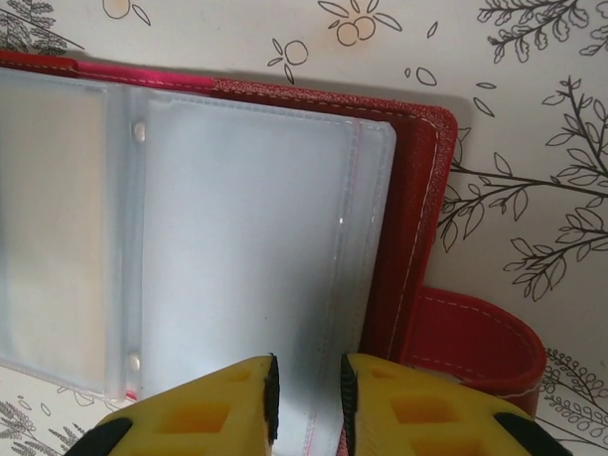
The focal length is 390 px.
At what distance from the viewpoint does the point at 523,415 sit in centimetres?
6.2

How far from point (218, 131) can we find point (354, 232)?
42 millimetres

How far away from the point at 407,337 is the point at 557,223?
4.3 cm

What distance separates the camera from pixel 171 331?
0.112 metres

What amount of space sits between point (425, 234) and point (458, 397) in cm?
3.6

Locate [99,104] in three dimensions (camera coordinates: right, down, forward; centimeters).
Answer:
(-5.4, -3.2, 10.1)

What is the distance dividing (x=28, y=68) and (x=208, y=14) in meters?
0.059

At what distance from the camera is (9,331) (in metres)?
0.129

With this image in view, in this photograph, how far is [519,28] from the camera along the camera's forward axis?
3.08 inches

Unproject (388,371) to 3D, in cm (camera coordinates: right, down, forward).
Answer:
(1.7, 2.9, 7.9)

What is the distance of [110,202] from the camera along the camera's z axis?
107 mm

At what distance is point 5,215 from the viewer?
0.117 meters

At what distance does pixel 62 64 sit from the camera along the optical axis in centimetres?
10.9

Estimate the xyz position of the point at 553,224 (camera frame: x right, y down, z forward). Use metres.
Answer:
(0.055, -0.001, 0.085)

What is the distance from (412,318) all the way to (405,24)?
6.8 centimetres

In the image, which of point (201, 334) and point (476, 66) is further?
point (201, 334)

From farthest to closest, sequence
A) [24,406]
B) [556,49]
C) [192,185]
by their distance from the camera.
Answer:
[24,406], [192,185], [556,49]

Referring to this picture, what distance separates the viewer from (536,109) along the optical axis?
0.081 metres

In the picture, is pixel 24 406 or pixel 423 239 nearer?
pixel 423 239

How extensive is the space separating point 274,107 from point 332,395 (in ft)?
0.246

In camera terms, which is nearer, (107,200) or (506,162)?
(506,162)

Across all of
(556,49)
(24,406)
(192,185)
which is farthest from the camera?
(24,406)

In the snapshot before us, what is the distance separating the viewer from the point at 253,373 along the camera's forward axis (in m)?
0.080
